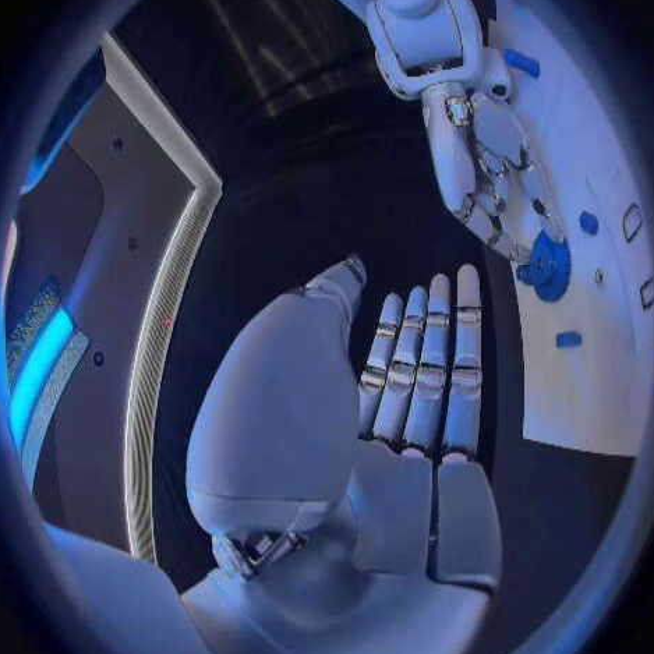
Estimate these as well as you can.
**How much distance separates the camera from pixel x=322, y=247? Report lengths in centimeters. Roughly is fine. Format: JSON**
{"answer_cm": 80}

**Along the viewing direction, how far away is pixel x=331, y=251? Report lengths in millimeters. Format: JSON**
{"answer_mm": 774}

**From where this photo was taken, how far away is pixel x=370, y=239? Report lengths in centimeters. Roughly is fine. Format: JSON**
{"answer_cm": 73}

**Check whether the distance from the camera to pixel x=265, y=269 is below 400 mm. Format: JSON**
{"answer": false}

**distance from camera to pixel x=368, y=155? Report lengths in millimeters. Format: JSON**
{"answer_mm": 918}

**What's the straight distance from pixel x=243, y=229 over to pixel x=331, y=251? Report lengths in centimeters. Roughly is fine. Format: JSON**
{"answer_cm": 64}

